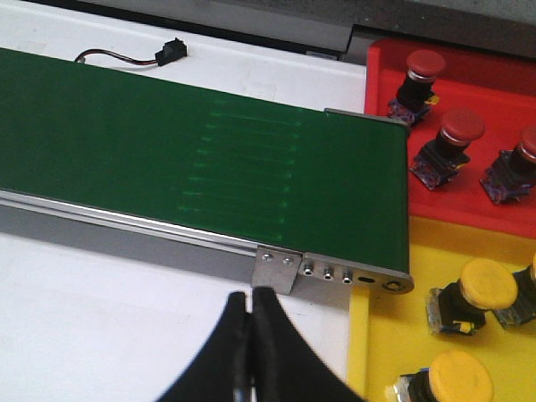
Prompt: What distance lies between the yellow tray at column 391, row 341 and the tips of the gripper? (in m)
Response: 0.268 m.

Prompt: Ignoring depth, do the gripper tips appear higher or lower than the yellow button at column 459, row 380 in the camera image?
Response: Higher.

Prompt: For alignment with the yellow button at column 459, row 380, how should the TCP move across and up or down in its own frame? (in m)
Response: 0.124 m to the right and 0.118 m down.

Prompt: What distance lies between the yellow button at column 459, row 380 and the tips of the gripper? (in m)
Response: 0.203 m.

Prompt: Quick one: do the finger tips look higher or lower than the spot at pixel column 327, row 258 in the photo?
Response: Lower.

